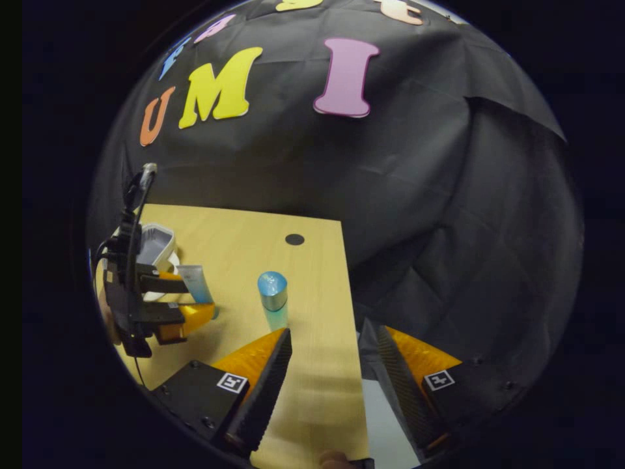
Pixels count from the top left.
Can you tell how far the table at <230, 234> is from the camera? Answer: 25.1 in.
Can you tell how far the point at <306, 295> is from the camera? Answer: 18.1 in.
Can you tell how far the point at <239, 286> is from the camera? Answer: 18.0 in.
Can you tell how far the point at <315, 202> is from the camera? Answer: 30.5 in.
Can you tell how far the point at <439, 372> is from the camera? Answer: 2.4 in.
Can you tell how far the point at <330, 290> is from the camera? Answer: 18.9 in.
